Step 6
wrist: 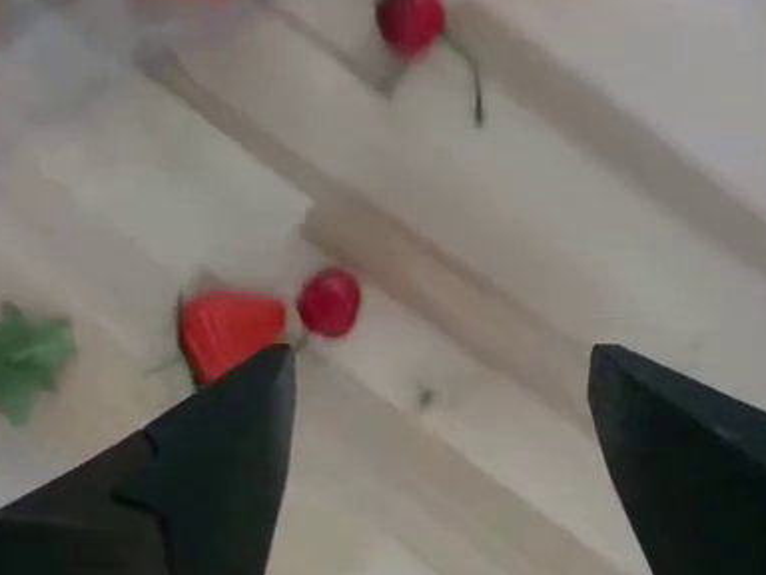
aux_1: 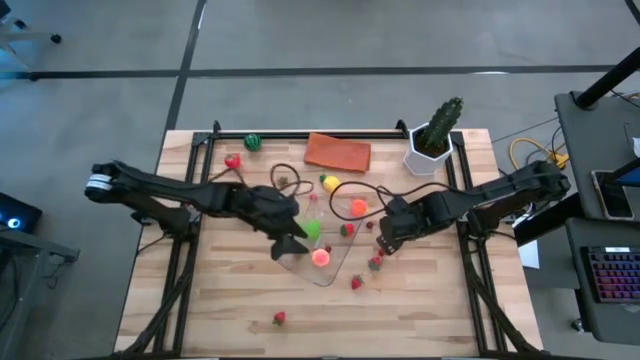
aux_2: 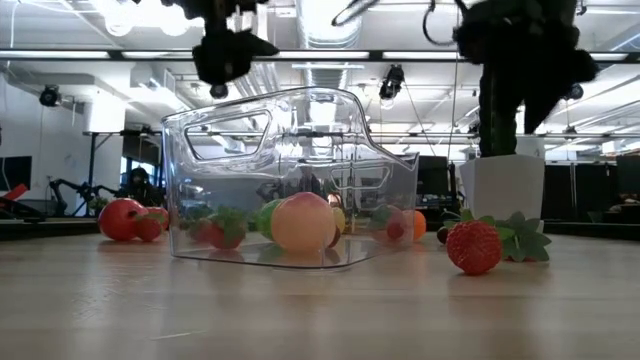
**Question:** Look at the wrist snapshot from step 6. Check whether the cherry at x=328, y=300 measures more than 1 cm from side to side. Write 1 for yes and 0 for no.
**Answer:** 1

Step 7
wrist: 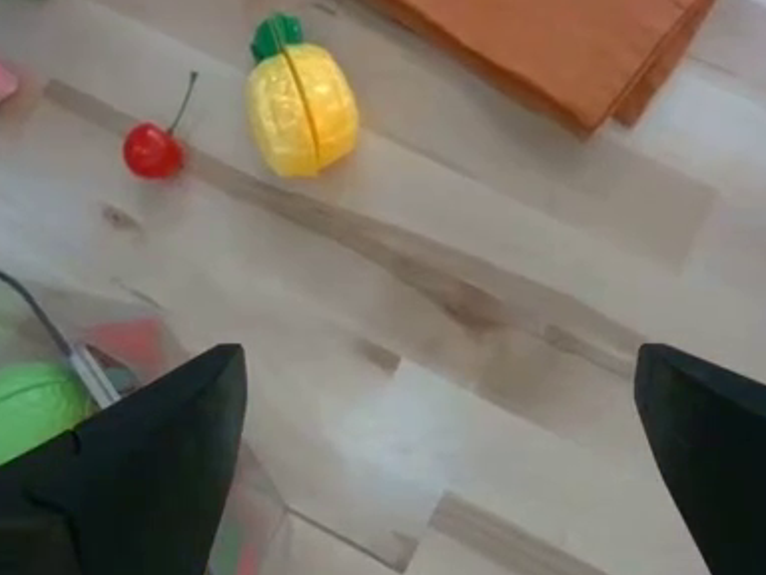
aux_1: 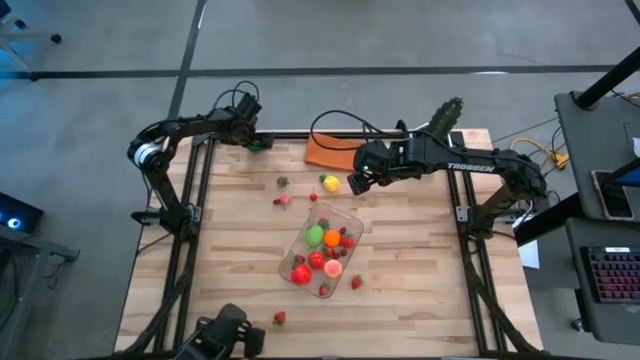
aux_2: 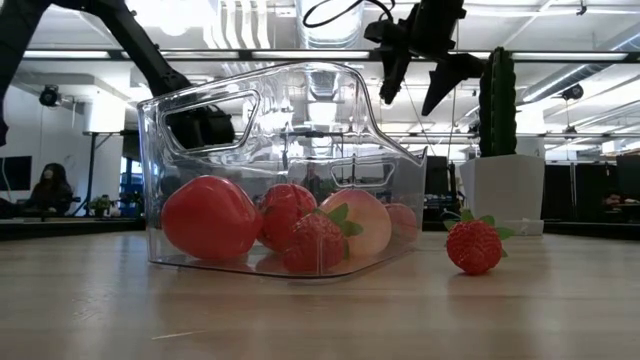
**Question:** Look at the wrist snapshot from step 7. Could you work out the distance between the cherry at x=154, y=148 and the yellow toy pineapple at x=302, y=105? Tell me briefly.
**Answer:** Roughly 8.1 cm in a straight line.

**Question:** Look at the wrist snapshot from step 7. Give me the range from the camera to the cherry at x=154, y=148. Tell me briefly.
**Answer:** Approximately 30.1 cm.

